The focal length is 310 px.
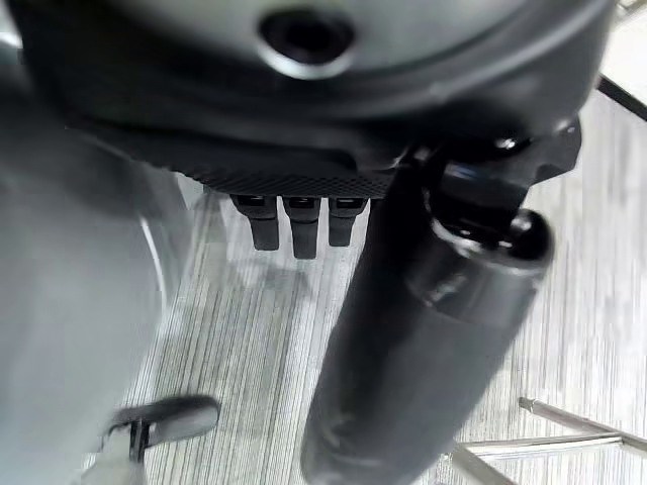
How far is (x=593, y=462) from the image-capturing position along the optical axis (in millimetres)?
926

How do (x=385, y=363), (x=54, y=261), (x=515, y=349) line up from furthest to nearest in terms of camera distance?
(x=515, y=349) → (x=54, y=261) → (x=385, y=363)

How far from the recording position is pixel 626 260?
3.056 feet

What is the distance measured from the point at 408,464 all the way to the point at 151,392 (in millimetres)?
617

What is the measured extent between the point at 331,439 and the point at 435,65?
0.090 m

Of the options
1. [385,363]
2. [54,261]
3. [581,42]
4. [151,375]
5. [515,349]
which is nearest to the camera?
[581,42]

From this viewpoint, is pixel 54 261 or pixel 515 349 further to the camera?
pixel 515 349

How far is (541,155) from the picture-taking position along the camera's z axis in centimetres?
5.9

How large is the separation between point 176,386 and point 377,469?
598 millimetres

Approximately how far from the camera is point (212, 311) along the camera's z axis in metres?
0.591

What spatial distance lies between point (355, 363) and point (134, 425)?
59.3 cm

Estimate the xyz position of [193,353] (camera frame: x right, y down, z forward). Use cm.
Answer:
(-27.1, 18.5, 57.4)

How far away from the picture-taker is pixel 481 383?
6.6cm

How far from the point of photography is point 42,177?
0.086 metres

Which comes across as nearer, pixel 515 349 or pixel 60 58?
pixel 60 58

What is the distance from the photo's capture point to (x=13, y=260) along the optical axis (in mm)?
81

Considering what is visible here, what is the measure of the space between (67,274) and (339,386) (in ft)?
0.299

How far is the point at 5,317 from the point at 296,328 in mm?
579

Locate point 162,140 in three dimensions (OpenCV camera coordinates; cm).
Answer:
(-3.3, -2.1, 5.8)

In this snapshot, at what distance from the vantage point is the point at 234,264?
612 mm

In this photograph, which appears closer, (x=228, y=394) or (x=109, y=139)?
(x=109, y=139)

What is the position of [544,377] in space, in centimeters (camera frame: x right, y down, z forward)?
(53.1, 31.7, 78.9)

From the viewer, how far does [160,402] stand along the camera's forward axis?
549mm
